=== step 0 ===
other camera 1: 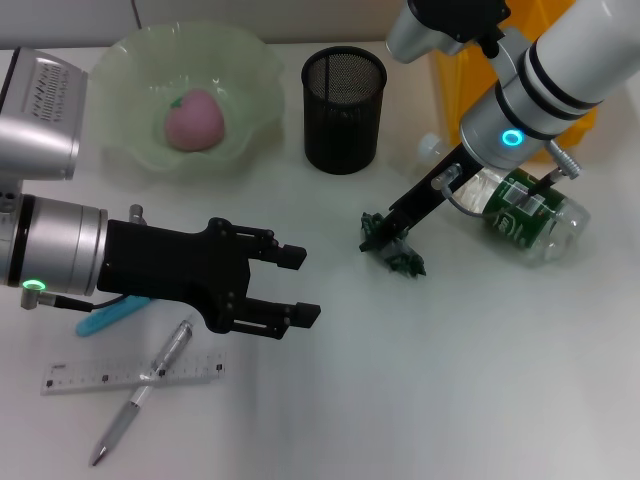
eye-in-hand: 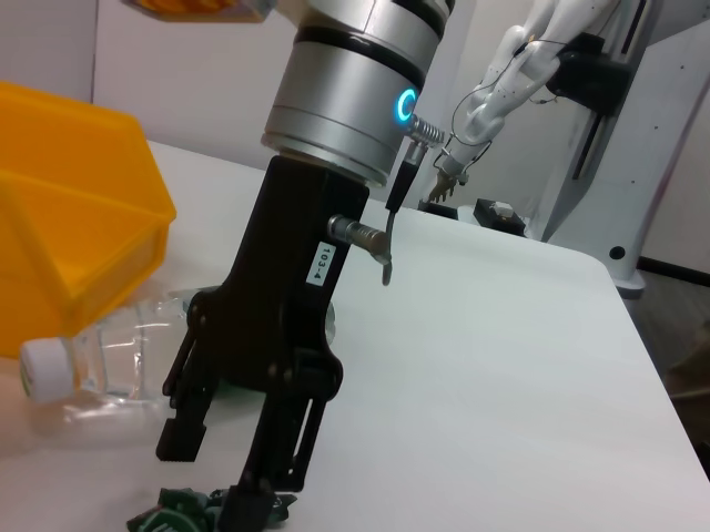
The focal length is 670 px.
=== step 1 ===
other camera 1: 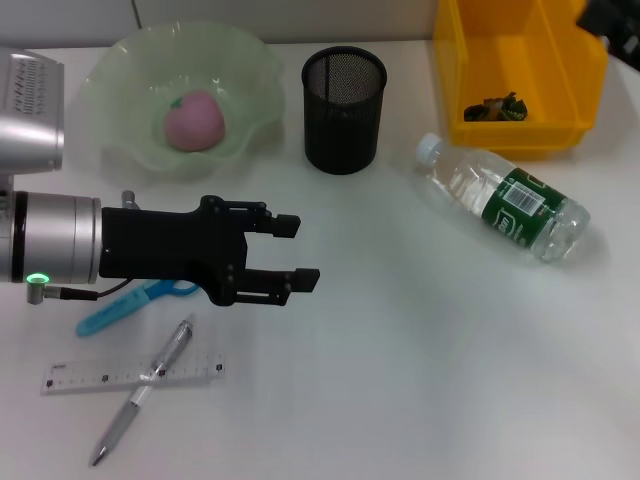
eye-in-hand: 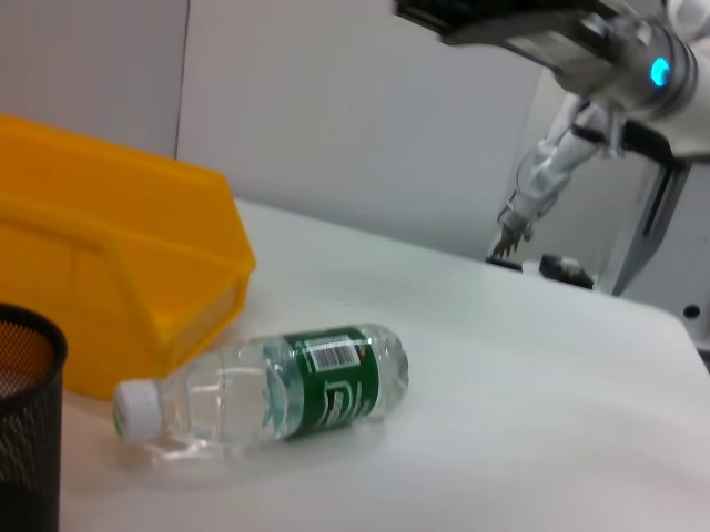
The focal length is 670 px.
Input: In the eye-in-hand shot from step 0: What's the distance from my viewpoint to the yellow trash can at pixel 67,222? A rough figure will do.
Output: approximately 19 inches
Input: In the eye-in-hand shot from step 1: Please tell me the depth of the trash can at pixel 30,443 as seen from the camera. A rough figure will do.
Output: approximately 10 inches
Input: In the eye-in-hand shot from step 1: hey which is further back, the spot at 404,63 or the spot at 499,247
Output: the spot at 499,247
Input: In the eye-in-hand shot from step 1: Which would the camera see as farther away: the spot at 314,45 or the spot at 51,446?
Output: the spot at 314,45
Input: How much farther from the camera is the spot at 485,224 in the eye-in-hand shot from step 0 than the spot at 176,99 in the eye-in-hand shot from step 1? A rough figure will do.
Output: 60 inches
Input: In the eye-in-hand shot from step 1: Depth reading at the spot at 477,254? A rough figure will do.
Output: approximately 33 inches
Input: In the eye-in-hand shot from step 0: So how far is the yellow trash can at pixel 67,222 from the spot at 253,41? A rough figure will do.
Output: approximately 15 inches
